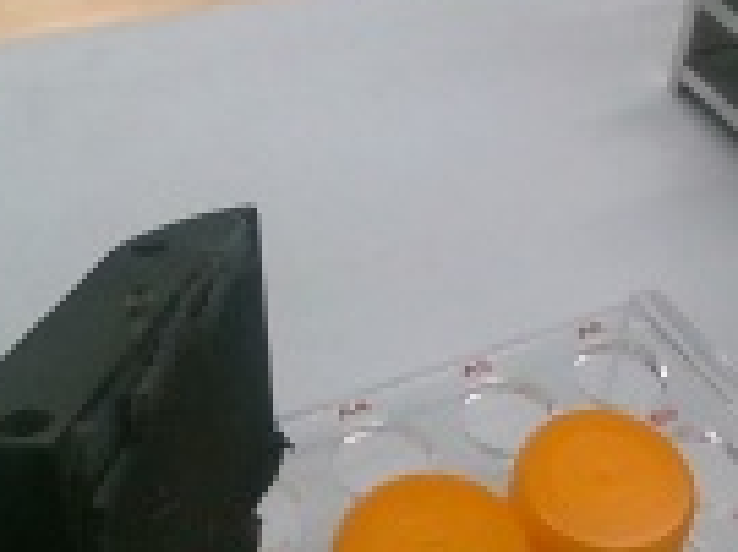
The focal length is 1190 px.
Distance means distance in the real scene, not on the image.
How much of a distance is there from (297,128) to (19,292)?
0.346 ft

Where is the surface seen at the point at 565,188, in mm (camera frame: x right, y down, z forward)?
(63, -28, 371)

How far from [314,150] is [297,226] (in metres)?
0.038

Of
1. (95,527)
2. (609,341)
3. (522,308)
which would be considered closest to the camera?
(95,527)

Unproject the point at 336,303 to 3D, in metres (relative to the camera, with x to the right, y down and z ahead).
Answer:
(-0.008, 0.007, 0.326)

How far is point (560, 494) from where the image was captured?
0.127m

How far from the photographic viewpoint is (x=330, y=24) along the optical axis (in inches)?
17.18

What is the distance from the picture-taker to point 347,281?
0.333 metres

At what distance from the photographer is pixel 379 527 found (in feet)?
0.403

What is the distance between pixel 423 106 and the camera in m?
0.400

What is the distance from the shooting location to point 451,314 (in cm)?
32.6

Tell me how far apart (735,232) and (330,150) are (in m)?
0.129

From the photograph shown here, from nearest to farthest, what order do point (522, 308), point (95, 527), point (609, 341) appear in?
1. point (95, 527)
2. point (609, 341)
3. point (522, 308)

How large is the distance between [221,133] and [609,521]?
0.906 ft

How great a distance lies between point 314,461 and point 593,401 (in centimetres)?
5.0

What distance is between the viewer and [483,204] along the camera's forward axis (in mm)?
362

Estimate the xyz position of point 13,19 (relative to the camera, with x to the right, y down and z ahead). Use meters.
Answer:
(-0.129, -0.096, 0.465)

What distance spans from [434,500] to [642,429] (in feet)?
0.087

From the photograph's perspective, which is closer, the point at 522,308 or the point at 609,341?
the point at 609,341

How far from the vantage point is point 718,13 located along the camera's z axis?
382 millimetres

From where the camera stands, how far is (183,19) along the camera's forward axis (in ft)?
1.426
